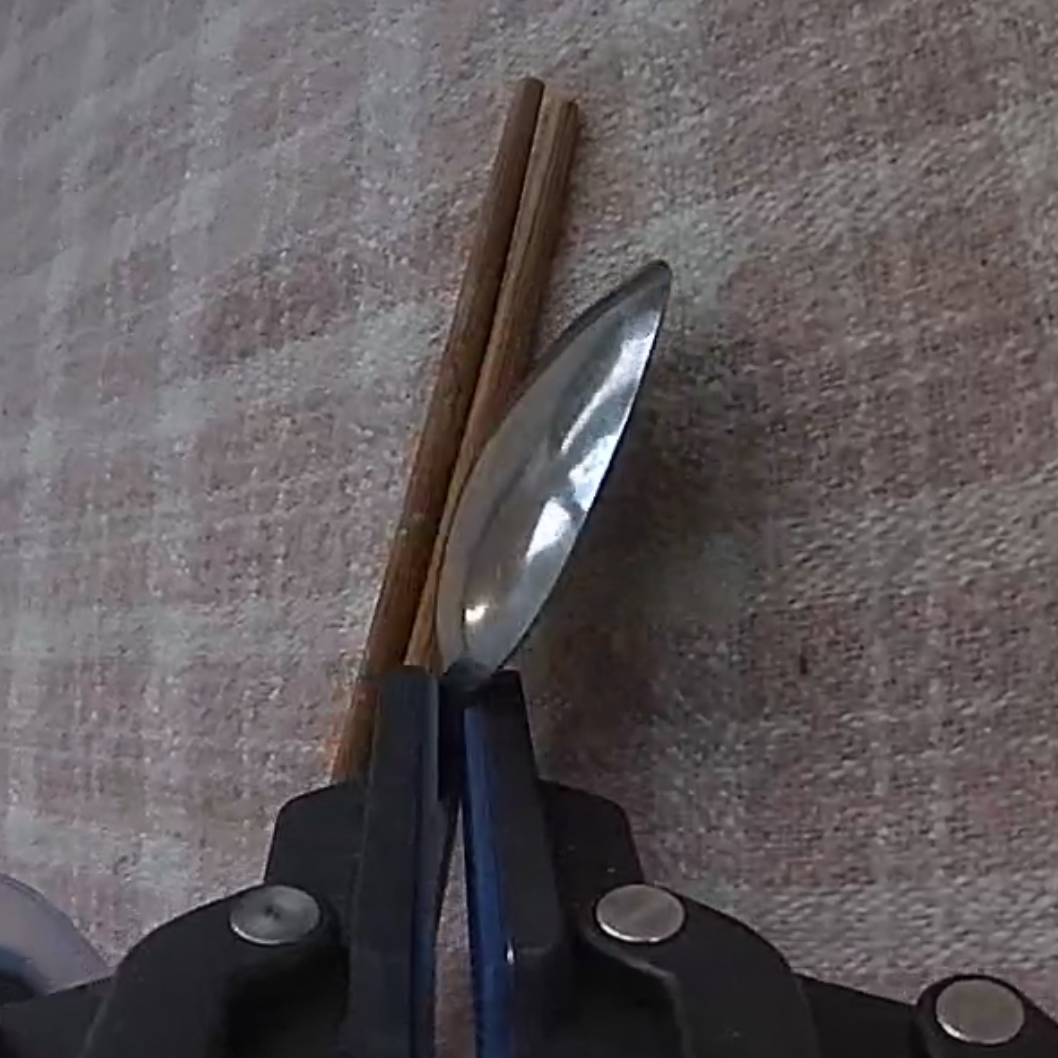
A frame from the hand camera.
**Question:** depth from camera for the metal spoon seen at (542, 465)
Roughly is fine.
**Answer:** 12 centimeters

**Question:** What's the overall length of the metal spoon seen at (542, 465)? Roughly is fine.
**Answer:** 5 centimeters

